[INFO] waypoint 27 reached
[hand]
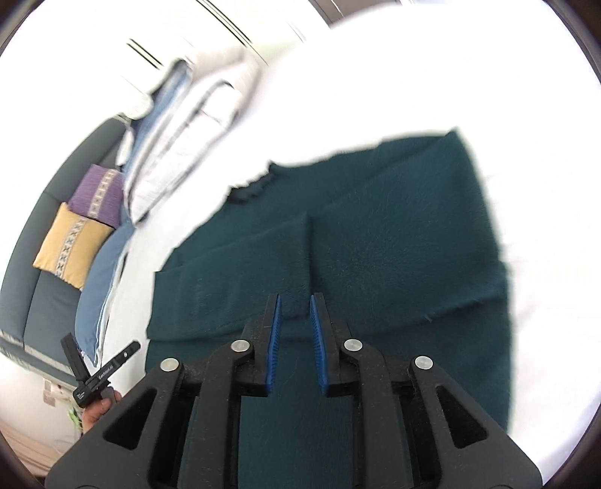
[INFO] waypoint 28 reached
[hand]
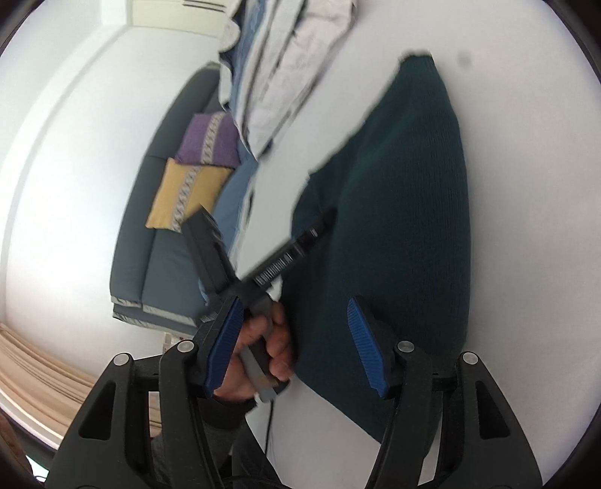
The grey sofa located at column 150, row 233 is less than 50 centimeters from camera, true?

No.

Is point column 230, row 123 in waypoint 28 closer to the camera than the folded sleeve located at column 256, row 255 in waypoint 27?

No.

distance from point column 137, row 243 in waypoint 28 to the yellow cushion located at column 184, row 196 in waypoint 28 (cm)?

48.8

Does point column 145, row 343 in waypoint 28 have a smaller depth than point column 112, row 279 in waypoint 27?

No.

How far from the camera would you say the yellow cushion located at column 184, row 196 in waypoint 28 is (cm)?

117.9

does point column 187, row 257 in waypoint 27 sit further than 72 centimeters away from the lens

No.

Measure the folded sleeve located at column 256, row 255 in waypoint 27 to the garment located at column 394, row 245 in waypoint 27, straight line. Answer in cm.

15.0

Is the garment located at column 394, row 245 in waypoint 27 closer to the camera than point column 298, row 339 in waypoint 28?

Yes.

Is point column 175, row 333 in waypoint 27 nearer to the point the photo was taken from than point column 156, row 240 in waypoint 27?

Yes.

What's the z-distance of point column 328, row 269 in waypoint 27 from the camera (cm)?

19.4

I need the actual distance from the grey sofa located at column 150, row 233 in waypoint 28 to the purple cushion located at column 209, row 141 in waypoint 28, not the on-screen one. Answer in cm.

68.4

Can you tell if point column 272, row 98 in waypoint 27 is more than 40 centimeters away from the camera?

Yes.

